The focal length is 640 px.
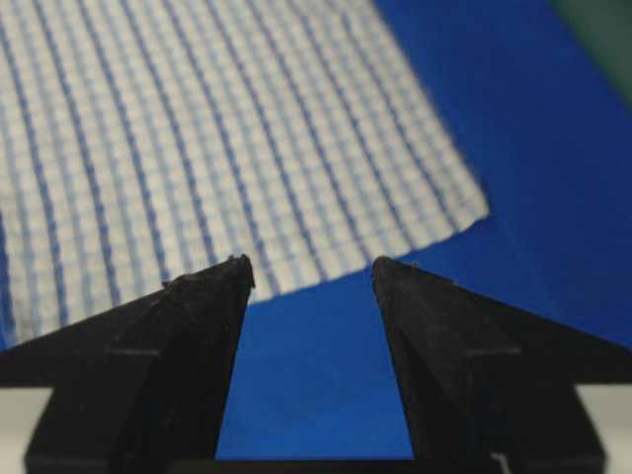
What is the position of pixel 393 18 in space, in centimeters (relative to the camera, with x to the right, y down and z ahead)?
(5.7, -15.9, 44.7)

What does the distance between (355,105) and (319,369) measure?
6.88 inches

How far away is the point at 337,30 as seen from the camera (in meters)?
0.439

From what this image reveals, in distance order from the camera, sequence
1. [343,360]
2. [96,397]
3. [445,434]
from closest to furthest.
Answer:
[96,397] < [445,434] < [343,360]

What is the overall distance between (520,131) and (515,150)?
0.051 feet

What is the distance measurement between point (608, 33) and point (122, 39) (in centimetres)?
32.2

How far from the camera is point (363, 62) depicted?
42.7 cm

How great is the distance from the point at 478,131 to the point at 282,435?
0.224 metres

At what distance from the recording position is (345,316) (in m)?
0.347

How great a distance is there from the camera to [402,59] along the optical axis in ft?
1.414

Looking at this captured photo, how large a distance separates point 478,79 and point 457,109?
0.100ft

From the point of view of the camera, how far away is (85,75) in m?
0.404

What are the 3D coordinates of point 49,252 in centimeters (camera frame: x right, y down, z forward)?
(-14.2, 0.3, 34.7)

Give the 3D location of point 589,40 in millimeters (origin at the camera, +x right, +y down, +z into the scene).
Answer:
(189, -140, 437)

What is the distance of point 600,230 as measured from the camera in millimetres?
380

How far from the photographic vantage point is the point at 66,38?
0.417 meters

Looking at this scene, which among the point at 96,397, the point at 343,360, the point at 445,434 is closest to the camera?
the point at 96,397

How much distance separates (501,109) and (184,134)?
20.3 cm

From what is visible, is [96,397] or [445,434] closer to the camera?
[96,397]

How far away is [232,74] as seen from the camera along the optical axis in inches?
16.31

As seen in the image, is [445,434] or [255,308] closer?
[445,434]

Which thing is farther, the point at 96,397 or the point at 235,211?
the point at 235,211

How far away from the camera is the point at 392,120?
1.336ft
